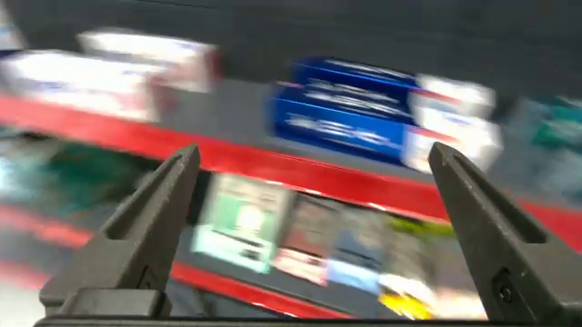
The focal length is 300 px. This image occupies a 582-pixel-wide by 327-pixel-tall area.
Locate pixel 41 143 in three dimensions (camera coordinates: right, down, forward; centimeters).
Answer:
(-58.9, -4.9, 69.4)

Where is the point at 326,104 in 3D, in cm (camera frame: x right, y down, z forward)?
(3.7, -6.3, 32.0)

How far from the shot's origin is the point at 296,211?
75.9 cm

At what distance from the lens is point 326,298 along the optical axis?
651 mm

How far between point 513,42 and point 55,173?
94.7 cm

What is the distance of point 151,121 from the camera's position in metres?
0.38

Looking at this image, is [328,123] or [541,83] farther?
[541,83]

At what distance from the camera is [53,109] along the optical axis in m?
0.43

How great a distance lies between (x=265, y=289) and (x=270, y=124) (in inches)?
17.05

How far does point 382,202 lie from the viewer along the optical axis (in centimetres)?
33.8

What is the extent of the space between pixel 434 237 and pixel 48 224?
97.4 centimetres

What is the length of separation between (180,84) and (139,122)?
0.09 metres

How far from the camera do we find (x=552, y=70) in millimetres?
481

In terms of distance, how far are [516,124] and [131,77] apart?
48.4 cm

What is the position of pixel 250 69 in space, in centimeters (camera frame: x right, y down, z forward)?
(-7.0, -15.9, 50.2)

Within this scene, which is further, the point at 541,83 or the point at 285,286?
the point at 285,286

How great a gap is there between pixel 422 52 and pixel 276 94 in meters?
0.33

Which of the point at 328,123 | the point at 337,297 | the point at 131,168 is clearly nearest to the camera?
the point at 328,123

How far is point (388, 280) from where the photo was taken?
2.168 ft

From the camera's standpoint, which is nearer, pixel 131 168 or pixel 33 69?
pixel 33 69

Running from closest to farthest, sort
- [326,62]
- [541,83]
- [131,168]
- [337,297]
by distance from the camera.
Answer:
[326,62]
[541,83]
[337,297]
[131,168]

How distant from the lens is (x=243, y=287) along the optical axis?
67.2 centimetres

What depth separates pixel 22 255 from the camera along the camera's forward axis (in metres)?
1.10
